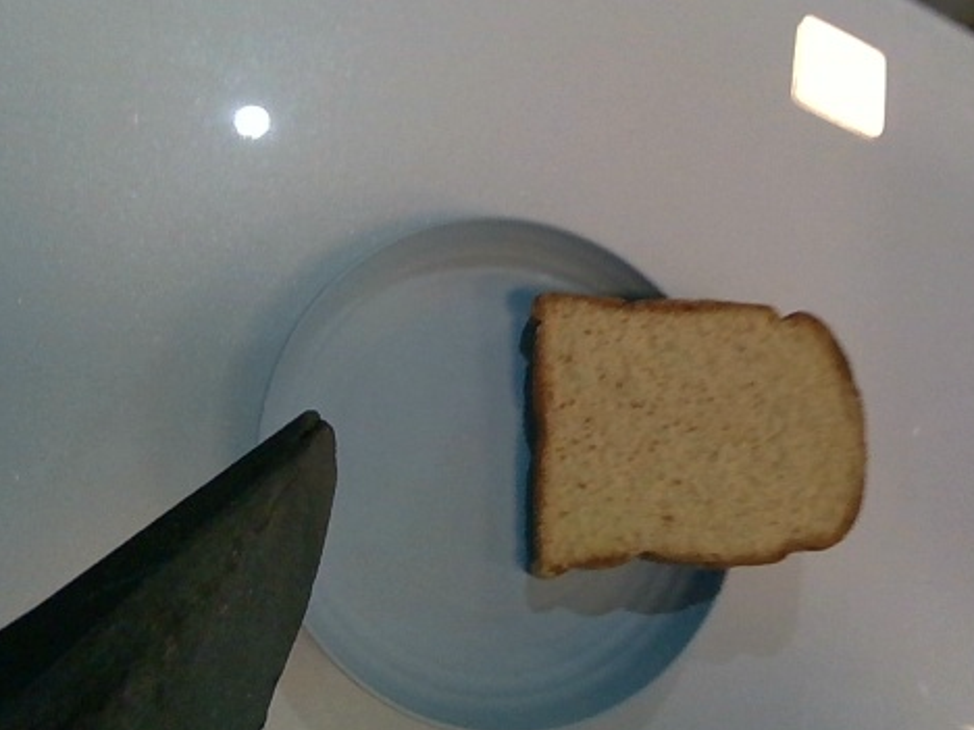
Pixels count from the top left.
The gripper's remaining advance to be level with the plate at x=400, y=473 is 16.4 cm.
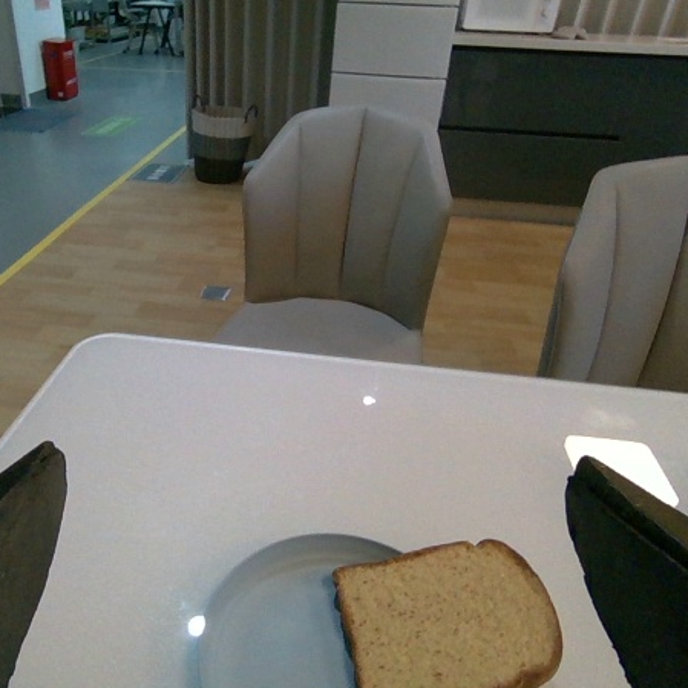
The gripper's remaining advance to be level with the plate at x=261, y=632 is 20.4 cm.
